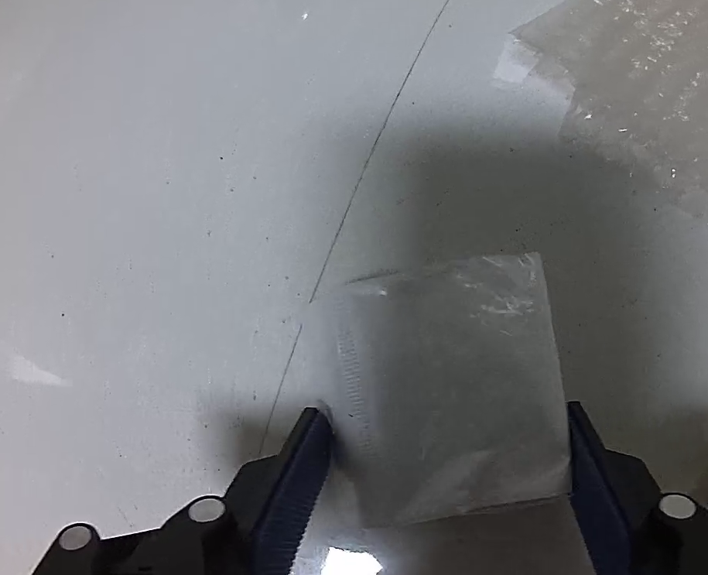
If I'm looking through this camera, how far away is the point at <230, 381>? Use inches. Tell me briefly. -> Looking through the camera, the point at <230, 381> is about 5.5 in away.
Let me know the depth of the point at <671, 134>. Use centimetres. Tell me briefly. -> The point at <671, 134> is at a depth of 13.0 cm.
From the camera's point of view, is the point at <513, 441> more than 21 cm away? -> No.
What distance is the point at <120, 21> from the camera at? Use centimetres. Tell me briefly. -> The range from the camera to the point at <120, 21> is 20.1 cm.
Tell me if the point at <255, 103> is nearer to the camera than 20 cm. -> Yes.
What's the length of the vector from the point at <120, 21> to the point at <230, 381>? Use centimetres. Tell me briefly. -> As the crow flies, the point at <120, 21> to the point at <230, 381> is 19.9 cm.
